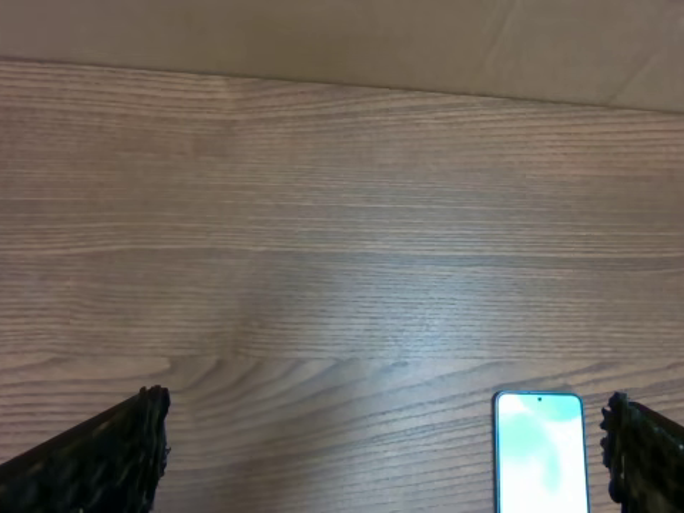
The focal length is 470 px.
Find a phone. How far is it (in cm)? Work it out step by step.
Pixel: (539, 422)
Edges: (494, 453), (584, 451)
Size in pixels = √((584 − 494)² + (453 − 451)²) = 90 px
True size ≈ 7.5 cm
Distance = focal length × true size / size in pixels = 470 × 7.5 / 90 = 39.2 cm
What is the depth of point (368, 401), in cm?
37.3
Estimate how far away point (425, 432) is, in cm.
37.2
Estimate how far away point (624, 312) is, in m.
0.421
